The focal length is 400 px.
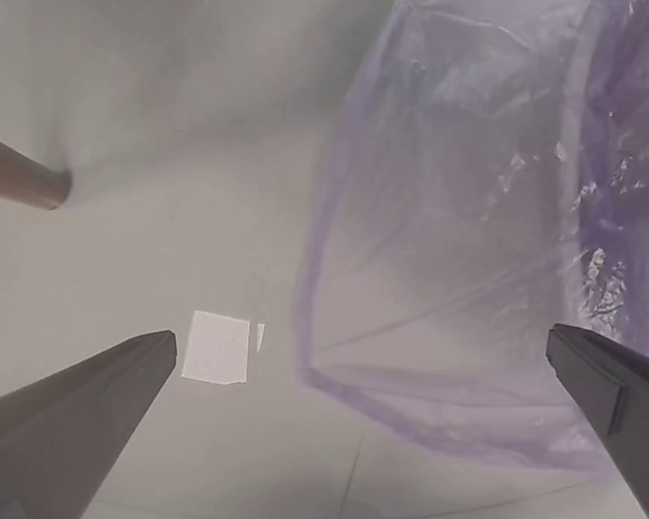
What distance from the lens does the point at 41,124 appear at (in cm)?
26.1

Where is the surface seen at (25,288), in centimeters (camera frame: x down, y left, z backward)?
(3.5, 22.5, -27.3)

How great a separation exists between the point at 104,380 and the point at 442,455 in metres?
0.393

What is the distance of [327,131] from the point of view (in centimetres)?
32.5

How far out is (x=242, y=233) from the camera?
31.5 cm

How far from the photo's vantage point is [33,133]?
26.0 cm

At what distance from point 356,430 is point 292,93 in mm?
300

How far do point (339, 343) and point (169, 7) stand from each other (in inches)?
12.43

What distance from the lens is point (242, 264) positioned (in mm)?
318

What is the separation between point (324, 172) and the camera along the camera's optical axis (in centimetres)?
32.9

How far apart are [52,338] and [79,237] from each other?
81 mm

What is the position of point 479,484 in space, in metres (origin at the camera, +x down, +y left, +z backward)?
(0.254, -0.159, -0.412)

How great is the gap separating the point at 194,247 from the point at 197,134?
0.088m

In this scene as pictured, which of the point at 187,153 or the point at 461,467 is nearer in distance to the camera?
the point at 187,153

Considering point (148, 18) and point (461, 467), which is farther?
point (461, 467)

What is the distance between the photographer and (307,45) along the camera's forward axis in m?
0.311

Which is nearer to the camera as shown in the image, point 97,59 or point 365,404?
point 97,59

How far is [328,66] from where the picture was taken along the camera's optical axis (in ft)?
1.047

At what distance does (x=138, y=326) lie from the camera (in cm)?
30.1

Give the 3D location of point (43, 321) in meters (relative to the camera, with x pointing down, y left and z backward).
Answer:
(0.058, 0.212, -0.280)

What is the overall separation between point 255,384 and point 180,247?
124 mm
